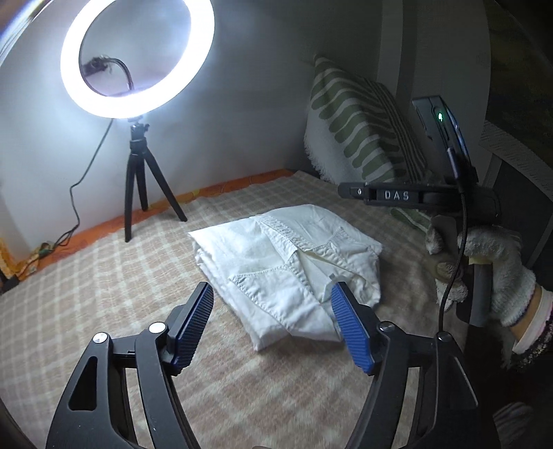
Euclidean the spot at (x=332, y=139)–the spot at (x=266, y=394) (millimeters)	611
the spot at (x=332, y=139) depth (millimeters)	570
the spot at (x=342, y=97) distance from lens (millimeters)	508
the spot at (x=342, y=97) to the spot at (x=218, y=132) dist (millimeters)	361
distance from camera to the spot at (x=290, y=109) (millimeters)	553
